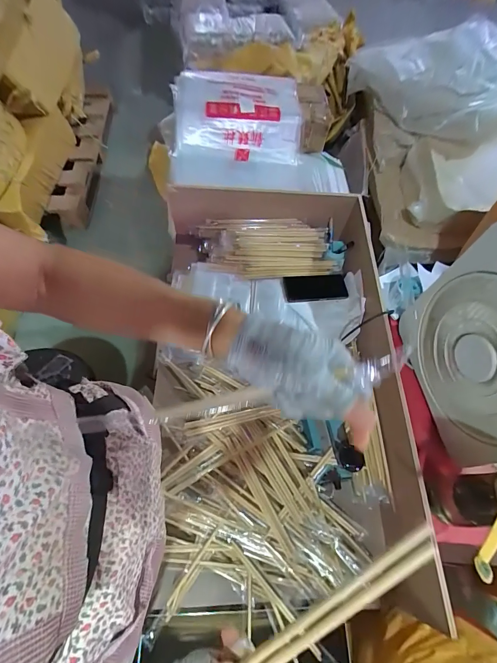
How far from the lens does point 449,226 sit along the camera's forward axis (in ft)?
4.33

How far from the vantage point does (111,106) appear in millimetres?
1766

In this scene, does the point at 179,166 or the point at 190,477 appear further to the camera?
the point at 179,166

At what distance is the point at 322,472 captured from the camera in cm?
66.3

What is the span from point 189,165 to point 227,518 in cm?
120.6

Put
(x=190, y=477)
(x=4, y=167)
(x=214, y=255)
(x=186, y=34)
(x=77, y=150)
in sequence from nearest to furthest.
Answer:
(x=190, y=477), (x=214, y=255), (x=4, y=167), (x=77, y=150), (x=186, y=34)

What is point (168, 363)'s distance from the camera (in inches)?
31.58

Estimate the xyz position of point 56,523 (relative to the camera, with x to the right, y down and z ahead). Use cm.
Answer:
(-15.5, 15.6, 27.3)

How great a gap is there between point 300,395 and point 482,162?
1552 mm

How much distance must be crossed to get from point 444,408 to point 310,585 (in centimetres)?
41.2

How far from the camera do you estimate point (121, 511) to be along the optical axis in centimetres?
34.8

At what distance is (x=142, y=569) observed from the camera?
380 mm

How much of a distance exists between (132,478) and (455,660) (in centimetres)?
59.3

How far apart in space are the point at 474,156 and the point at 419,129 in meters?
0.25

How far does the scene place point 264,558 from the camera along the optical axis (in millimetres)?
627

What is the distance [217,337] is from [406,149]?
1651 mm

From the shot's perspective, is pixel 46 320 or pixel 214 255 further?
pixel 46 320

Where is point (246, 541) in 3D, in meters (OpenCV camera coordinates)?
(-0.004, 0.397, 0.632)

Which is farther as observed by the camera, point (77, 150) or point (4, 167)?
point (77, 150)

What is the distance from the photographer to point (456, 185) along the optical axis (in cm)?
136.7

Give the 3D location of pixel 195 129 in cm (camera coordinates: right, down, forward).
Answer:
(-18.6, -70.9, 116.9)

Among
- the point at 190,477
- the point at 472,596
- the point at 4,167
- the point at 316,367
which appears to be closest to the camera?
the point at 316,367

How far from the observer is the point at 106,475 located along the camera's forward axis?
0.35 metres
